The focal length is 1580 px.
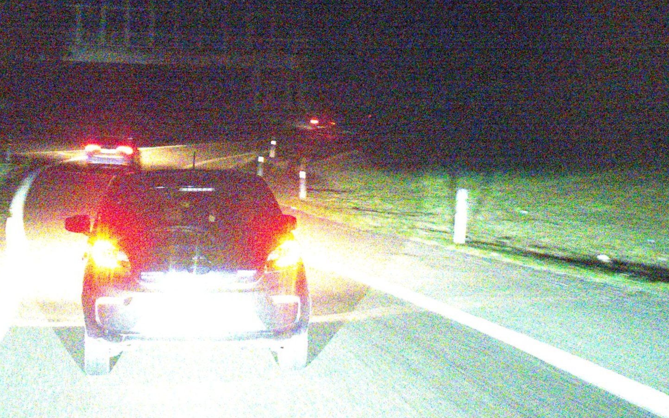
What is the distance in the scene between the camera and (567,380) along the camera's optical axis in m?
11.1

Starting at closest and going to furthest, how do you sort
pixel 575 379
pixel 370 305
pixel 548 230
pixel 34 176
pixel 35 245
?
pixel 575 379 → pixel 370 305 → pixel 35 245 → pixel 548 230 → pixel 34 176

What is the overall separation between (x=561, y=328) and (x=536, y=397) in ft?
14.2

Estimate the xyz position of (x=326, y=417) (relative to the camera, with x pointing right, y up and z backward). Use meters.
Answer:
(-0.05, -1.25, -9.57)

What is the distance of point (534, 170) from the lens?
164ft

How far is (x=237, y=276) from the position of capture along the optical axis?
10.2 m

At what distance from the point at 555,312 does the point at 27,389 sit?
7.04m

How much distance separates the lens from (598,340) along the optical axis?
1372 centimetres

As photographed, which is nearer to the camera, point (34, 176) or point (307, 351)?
point (307, 351)

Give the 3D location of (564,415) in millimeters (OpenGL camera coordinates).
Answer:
(1389, -1242, -9606)

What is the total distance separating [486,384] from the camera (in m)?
10.9

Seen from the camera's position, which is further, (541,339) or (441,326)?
(441,326)

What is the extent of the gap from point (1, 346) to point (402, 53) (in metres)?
39.9

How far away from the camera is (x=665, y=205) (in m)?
37.8

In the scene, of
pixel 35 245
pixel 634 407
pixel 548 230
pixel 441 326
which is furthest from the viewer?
pixel 548 230

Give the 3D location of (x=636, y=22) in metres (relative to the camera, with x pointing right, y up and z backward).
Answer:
(10.45, 6.40, -54.87)

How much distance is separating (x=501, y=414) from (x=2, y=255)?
15037 mm

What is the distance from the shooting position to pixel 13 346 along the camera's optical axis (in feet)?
43.3

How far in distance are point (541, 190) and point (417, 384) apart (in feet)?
114

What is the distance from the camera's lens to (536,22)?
48.7 m

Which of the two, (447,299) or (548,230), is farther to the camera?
(548,230)

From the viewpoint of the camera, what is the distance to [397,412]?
9800mm

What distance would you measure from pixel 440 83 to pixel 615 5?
682 cm
